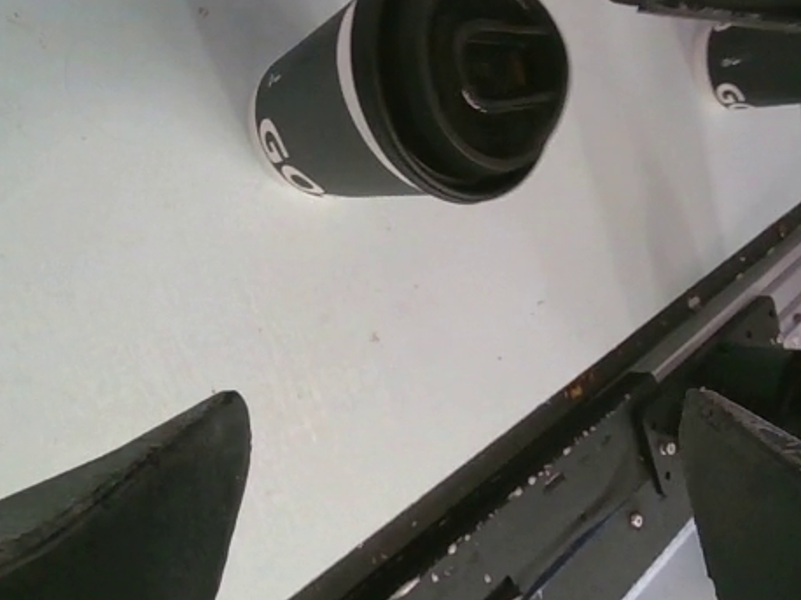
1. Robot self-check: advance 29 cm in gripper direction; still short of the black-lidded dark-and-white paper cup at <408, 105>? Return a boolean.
false
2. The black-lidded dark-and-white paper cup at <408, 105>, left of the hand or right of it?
left
